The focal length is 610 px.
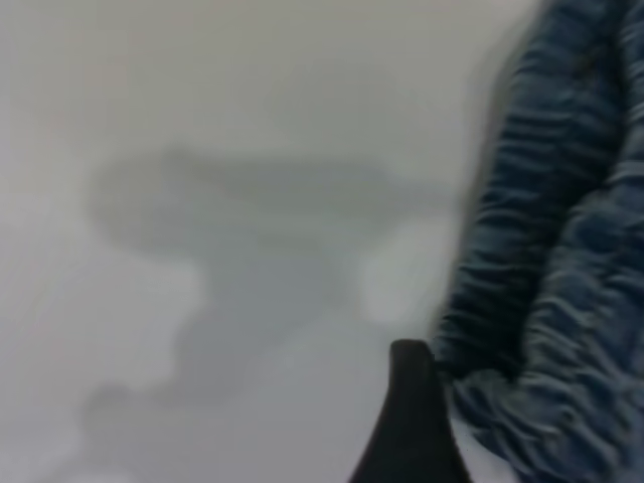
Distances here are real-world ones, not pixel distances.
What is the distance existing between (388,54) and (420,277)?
0.077 meters

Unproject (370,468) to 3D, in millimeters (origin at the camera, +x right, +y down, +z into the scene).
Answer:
(6, 29, 83)

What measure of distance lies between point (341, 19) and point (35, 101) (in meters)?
0.101

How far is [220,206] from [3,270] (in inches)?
2.62

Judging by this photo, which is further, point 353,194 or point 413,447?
point 353,194

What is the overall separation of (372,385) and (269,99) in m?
0.101

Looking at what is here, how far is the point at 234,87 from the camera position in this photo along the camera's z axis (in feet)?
0.660

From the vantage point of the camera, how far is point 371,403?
0.678 ft

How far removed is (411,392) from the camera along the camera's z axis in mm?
103

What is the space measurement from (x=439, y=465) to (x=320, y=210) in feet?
0.428

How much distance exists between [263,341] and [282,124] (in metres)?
0.072

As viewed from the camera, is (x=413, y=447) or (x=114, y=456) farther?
(x=114, y=456)

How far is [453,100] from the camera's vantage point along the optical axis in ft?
0.708

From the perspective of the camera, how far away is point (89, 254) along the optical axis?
190 mm

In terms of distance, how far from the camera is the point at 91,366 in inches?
7.44

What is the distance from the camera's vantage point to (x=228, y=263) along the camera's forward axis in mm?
199

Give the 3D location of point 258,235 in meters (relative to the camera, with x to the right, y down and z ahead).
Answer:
(-0.023, -0.004, 0.201)

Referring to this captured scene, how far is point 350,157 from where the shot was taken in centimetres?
20.8

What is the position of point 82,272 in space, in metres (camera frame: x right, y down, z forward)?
(-0.075, 0.007, 0.189)

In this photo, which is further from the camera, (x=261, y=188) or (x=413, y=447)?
(x=261, y=188)

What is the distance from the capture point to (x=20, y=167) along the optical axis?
7.37 inches
